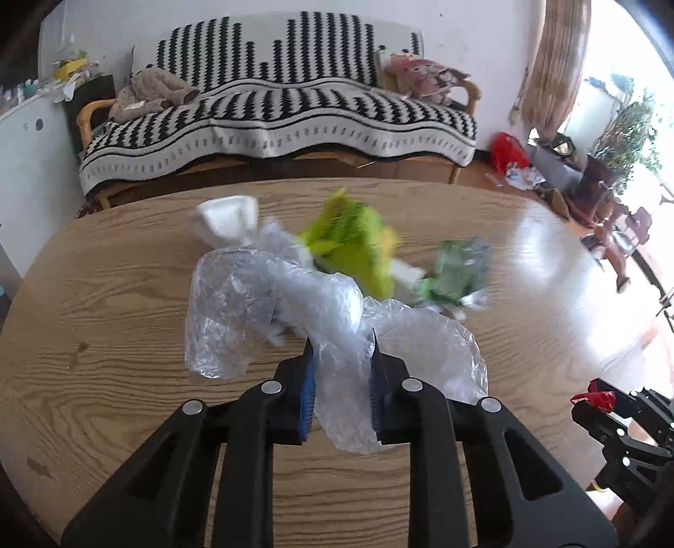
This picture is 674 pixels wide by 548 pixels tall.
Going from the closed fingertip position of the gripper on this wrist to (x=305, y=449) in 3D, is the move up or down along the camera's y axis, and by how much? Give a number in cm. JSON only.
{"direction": "down", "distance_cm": 9.2}

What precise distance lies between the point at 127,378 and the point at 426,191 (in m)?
0.488

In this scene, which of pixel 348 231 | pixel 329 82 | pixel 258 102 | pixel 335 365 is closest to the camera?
pixel 335 365

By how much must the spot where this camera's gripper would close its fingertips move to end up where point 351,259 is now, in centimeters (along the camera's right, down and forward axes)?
(1.0, -4.6, 6.2)

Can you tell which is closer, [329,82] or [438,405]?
[438,405]

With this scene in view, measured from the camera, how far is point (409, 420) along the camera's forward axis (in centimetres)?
6.1

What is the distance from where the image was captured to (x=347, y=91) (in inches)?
32.92

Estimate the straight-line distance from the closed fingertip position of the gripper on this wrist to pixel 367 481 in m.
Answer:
0.116

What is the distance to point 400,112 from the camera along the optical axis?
783 mm

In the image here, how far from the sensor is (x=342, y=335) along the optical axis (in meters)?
0.091

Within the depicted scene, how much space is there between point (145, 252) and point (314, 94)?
809 millimetres

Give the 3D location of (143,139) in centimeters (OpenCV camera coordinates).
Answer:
(-66.0, -45.8, 59.5)

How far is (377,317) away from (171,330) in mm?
198

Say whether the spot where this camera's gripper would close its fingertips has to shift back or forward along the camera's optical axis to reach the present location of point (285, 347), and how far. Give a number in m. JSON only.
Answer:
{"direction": "forward", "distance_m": 0.079}

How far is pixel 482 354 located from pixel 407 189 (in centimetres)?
29.1

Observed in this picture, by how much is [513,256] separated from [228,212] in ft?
1.259

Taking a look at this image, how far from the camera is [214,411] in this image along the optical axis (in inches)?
2.59

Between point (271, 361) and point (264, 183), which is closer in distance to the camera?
point (271, 361)

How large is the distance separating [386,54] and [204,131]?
102.0 cm

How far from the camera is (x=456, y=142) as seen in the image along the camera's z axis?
0.880 meters

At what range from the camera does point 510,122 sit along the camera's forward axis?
5.214ft

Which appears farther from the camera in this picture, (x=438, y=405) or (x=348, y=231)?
(x=348, y=231)

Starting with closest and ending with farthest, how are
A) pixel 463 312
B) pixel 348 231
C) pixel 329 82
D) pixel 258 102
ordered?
pixel 348 231 < pixel 463 312 < pixel 258 102 < pixel 329 82

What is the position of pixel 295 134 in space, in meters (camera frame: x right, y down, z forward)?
(-0.141, -0.457, 0.746)

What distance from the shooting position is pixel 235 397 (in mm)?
176

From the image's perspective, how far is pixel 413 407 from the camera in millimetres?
64

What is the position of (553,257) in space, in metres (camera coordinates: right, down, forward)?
(0.380, -0.031, 0.340)
